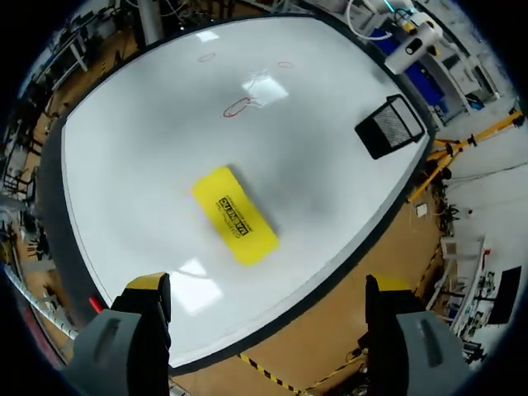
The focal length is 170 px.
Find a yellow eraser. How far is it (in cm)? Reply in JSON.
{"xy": [233, 214], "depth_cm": 18.2}
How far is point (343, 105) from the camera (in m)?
0.27
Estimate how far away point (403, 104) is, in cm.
19.0
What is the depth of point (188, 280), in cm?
18.4
